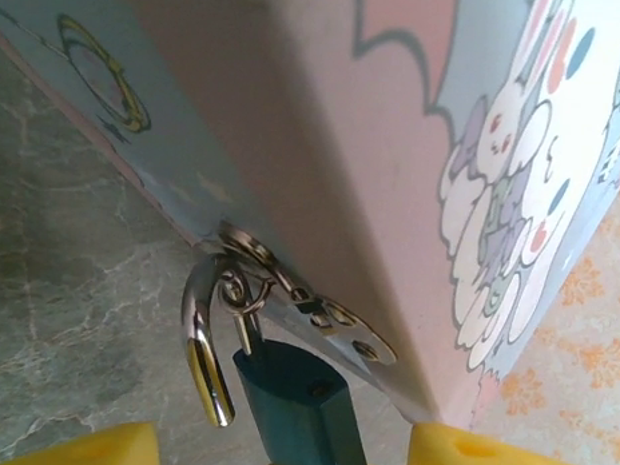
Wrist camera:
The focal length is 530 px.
The point at (181, 398) vs the point at (27, 270): is the first one nearer the camera? (yes/no)
Answer: No.
Along the viewing direction, how far away is the padlock at pixel (302, 420)? Don't use digits.
Answer: Nine centimetres.
If I'm looking through this camera, how far away is the point at (580, 287)? Don't use digits.
Answer: Sixty-two centimetres.
how far away is the point at (138, 222) from the camera in this shot
Don't use digits.
Answer: Twelve centimetres.
